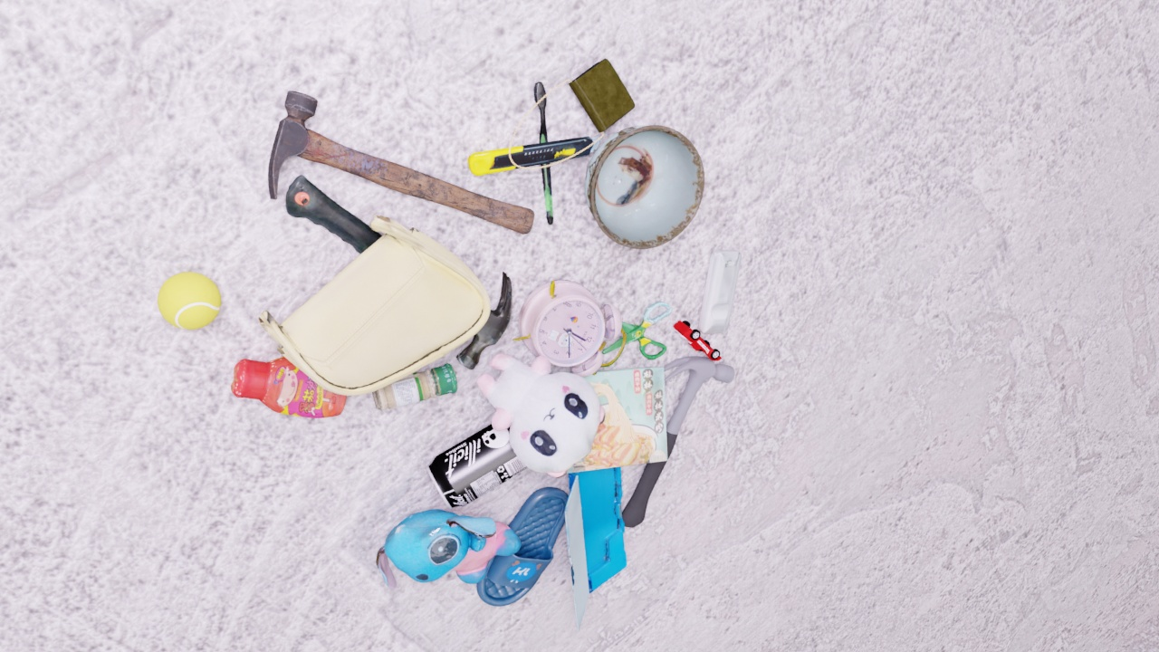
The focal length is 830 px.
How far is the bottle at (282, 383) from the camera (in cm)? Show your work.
Edge pixels: (234, 367), (343, 409)
Physical size across the view ≈ 14.4 cm
Apparent size = sqrt((343 - 234)^2 + (409 - 367)^2) = 117 px
Depth = focal length * physical size / apparent size = 830 * 14.4 / 117 = 102.2 cm
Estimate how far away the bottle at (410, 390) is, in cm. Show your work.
Edge pixels: (373, 398), (456, 376)
Physical size across the view ≈ 11.4 cm
Apparent size = sqrt((456 - 373)^2 + (398 - 376)^2) = 86 px
Depth = focal length * physical size / apparent size = 830 * 11.4 / 86 = 110.0 cm
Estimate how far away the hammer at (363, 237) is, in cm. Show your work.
Edge pixels: (297, 176), (492, 345)
Physical size across the view ≈ 32.3 cm
Apparent size = sqrt((492 - 297)^2 + (345 - 176)^2) = 258 px
Depth = focal length * physical size / apparent size = 830 * 32.3 / 258 = 103.9 cm
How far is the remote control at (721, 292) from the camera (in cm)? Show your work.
Edge pixels: (726, 251), (712, 334)
Physical size across the view ≈ 12.7 cm
Apparent size = sqrt((726 - 712)^2 + (334 - 251)^2) = 84 px
Depth = focal length * physical size / apparent size = 830 * 12.7 / 84 = 125.5 cm
